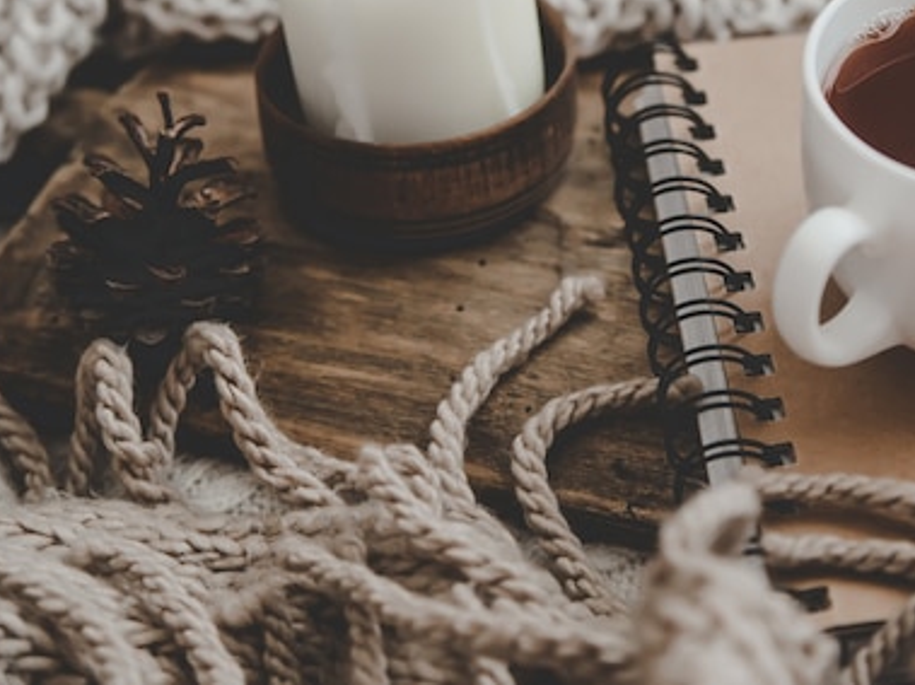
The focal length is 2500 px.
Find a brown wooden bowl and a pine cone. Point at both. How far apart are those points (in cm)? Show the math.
Brown wooden bowl: pixel (418, 170), depth ≈ 60.6 cm
Pine cone: pixel (158, 239), depth ≈ 59.2 cm
Offset in the image plane ≈ 6.2 cm
Depth offset = 60.6 − 59.2 = 1.4 cm
Distance = √(offset in the image plane² + depth offset²) = √(6.2² + 1.4²) = 6.4 cm
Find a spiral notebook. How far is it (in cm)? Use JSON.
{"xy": [901, 396], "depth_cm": 55.8}
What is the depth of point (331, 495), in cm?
55.9
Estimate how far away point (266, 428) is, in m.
0.569
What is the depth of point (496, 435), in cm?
58.2
